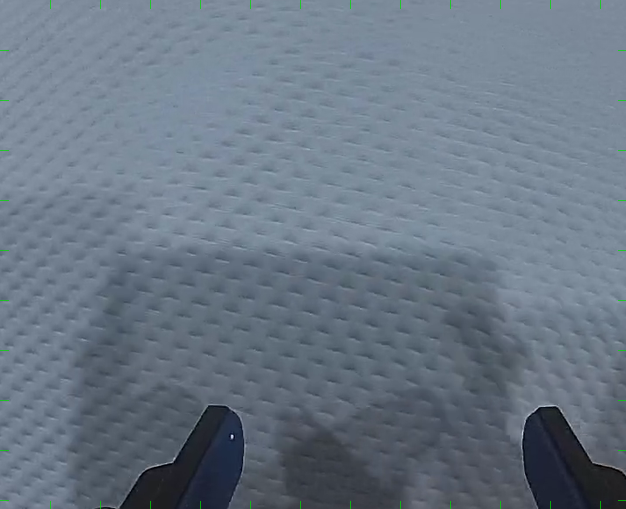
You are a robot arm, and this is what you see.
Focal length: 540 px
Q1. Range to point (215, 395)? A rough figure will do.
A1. 15 cm.

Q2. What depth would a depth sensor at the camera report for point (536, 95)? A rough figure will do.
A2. 16 cm.

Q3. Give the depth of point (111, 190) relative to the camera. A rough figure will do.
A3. 15 cm.

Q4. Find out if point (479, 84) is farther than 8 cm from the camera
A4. Yep.

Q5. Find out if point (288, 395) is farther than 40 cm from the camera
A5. Nope.

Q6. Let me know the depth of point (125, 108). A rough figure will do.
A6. 16 cm.

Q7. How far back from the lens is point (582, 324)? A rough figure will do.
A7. 15 cm.

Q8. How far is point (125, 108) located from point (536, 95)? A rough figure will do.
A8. 13 cm.

